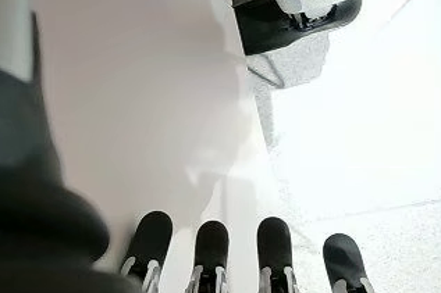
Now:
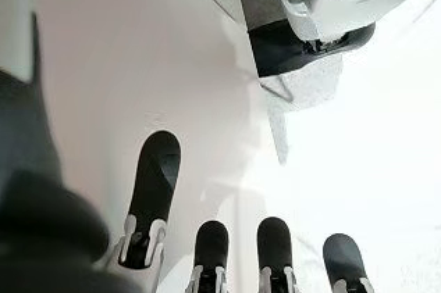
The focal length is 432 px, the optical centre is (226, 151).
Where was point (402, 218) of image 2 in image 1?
[386, 196]
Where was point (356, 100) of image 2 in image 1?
[343, 79]
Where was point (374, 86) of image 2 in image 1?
[361, 65]
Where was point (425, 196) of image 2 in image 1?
[408, 174]
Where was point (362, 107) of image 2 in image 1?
[348, 86]
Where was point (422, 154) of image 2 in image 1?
[406, 133]
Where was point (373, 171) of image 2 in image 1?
[358, 149]
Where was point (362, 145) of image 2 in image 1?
[348, 123]
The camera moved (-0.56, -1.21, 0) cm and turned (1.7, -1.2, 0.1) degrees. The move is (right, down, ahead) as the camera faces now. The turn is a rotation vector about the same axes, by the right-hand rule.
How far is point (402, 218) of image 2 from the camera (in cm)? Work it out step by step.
Match in image 1: (386, 196)
Lens distortion: small
Corrected for the turn = (386, 196) rotated by (-1.7, 1.2, -0.1) degrees = (397, 209)
Parallax in y = 209 - 218 = -9 px, too small to triangulate
Estimated depth ≈ 57.9 cm
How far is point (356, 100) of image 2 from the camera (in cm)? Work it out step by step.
Match in image 1: (343, 79)
Lens distortion: small
Corrected for the turn = (343, 79) rotated by (-1.7, 1.2, -0.1) degrees = (352, 92)
Parallax in y = 92 - 100 = -8 px, too small to triangulate
Estimated depth ≈ 57.9 cm
